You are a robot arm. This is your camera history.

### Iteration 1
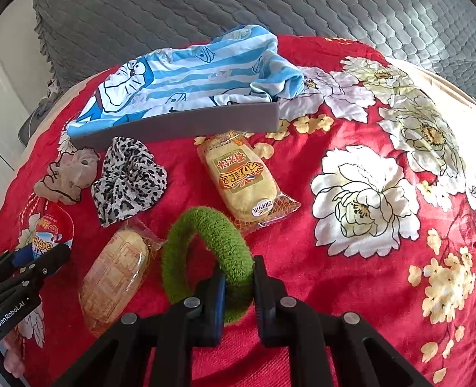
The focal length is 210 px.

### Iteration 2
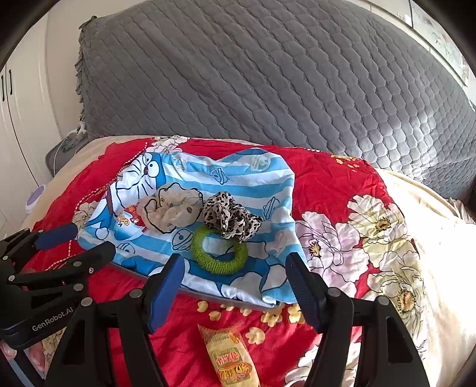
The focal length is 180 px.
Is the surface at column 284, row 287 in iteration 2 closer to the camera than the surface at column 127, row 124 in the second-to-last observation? Yes
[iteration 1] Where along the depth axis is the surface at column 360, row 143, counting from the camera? ~17.0 centimeters
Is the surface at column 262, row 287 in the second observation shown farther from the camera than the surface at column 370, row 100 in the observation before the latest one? No
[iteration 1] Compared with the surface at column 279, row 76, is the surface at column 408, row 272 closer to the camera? Yes
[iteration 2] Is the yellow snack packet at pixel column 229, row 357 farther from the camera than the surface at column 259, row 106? No
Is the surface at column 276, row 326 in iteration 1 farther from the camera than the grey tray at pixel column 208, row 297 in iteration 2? No
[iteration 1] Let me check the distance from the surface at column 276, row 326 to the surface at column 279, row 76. ~18.4 centimeters
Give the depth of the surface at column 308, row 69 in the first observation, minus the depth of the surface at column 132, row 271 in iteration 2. 8.7 centimeters
